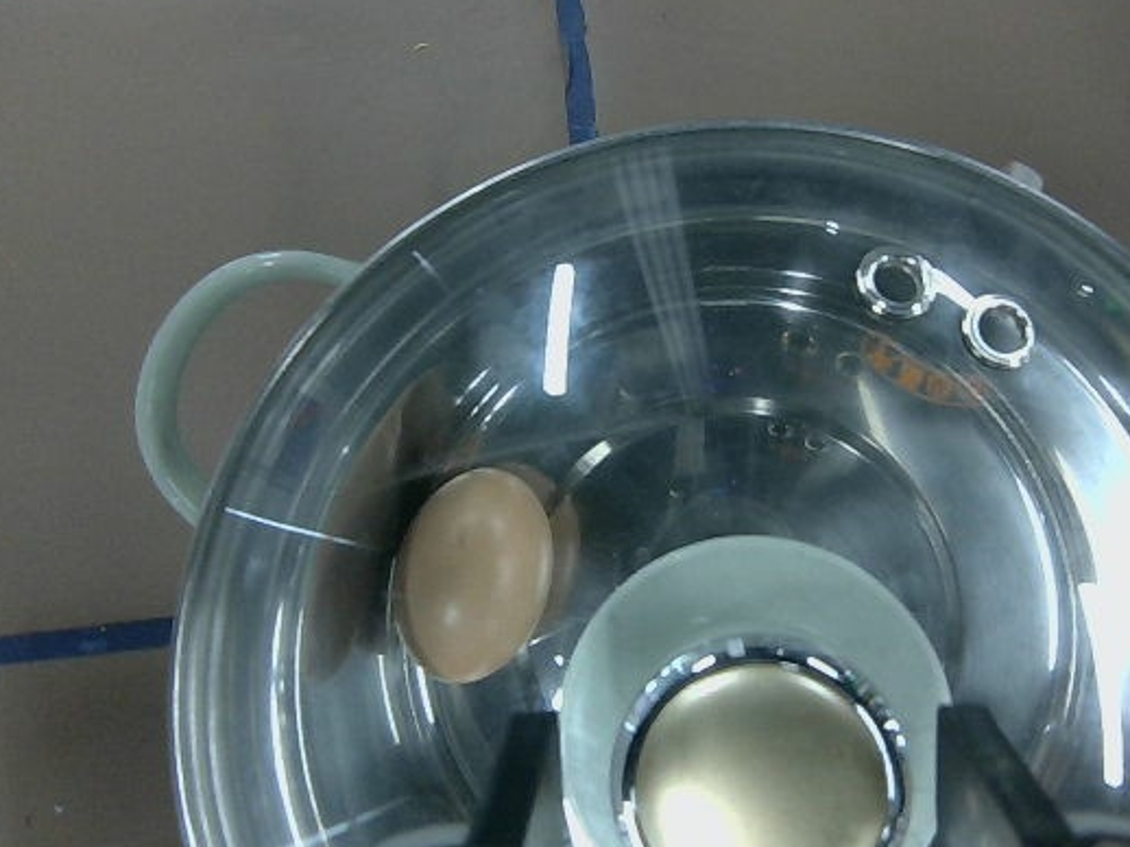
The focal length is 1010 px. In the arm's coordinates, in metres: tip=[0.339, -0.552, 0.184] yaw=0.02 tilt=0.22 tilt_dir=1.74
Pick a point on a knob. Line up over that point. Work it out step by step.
Knob: pixel (764, 789)
Going straight down, the gripper lands at: (744, 758)
Offset right in the image ≈ 0.002 m
Offset up in the image ≈ -0.003 m
Image right, in the arm's axes = (cos(yaw), sin(yaw)) = (cos(0.02), sin(0.02)) = (1.000, 0.020)
Image up, in the arm's axes = (-sin(yaw), cos(yaw)) = (-0.020, 1.000)
Move = offset right × image right + offset up × image up = 0.002 × (1.000, 0.020) + (-0.003) × (-0.020, 1.000) = (0.002, -0.003) m
Target = tip + move = (0.339, -0.552) + (0.002, -0.003) = (0.341, -0.555) m
Length of the move = √(0.002² + (-0.003)²) = 0.004 m
Lined up before moving (within 0.02 m)? 0.004 < 0.02, so yes
